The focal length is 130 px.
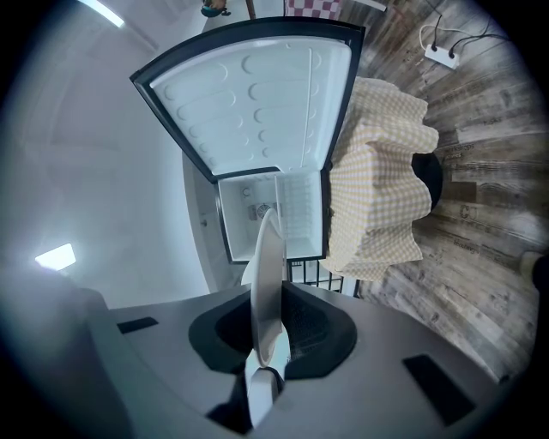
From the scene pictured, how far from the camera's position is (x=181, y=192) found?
4.765 feet

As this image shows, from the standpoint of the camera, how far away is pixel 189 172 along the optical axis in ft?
4.874

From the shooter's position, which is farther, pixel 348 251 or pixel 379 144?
pixel 348 251

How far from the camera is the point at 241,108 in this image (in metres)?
0.239

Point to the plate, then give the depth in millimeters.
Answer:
(265, 282), 87 millimeters

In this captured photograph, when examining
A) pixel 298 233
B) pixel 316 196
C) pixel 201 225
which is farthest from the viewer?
pixel 201 225

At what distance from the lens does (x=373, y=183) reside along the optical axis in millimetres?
246

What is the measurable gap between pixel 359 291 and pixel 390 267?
0.729 meters

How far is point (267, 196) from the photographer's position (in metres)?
0.708

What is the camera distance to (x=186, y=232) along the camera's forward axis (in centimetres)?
154.6

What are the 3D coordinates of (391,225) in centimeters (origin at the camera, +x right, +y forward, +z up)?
(30.5, 27.0, -1.6)

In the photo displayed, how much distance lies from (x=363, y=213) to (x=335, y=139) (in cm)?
20.5

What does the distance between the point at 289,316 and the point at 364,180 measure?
32.5cm

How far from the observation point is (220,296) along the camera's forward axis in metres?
0.075

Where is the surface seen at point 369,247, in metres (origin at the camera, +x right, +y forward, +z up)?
(0.283, 0.332, -0.084)

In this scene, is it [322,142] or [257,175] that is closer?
[322,142]

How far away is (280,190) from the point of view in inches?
27.47

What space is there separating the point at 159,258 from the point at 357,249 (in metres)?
2.622
